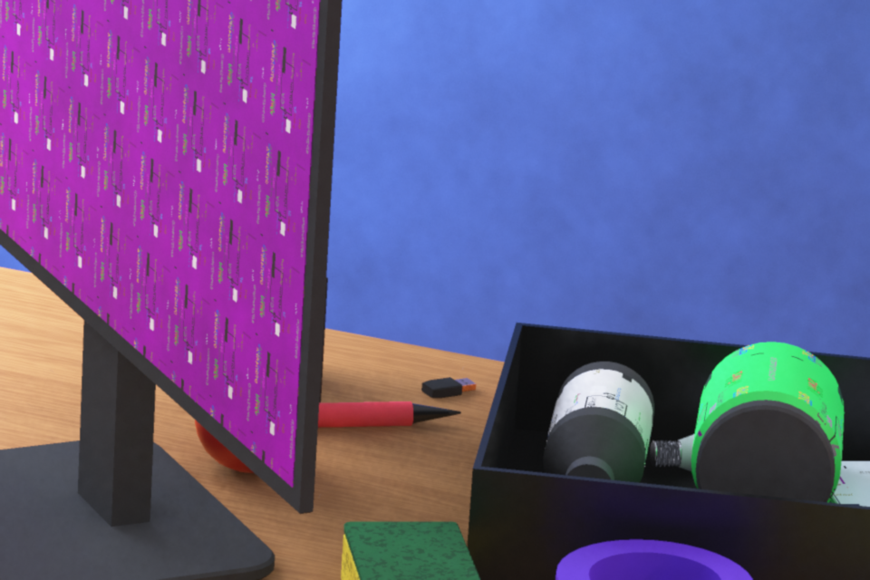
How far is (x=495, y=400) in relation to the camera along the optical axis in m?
2.352

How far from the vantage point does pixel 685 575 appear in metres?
2.210

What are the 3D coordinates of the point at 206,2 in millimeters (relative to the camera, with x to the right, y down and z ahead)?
(-123, -155, 2064)

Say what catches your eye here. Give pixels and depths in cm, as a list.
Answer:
- plug (447, 387): 255.9 cm
- bottle (601, 424): 236.1 cm

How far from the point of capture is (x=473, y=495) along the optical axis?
224.9 centimetres

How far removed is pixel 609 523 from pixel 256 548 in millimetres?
210

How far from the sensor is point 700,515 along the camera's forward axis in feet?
7.337

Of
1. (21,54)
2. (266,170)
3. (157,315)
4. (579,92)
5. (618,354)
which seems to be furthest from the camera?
(579,92)

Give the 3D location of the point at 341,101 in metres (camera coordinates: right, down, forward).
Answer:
(-0.073, -0.146, 2.991)

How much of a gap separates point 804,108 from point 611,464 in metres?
0.588

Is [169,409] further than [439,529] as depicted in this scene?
Yes

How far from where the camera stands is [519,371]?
98.19 inches

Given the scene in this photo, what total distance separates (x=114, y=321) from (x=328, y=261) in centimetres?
81.3

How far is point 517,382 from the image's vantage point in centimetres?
248.8

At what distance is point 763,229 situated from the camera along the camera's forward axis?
289.8cm

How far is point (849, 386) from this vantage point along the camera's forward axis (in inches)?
97.27

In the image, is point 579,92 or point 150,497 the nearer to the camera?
point 150,497

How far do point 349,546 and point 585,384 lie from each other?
25.4 centimetres
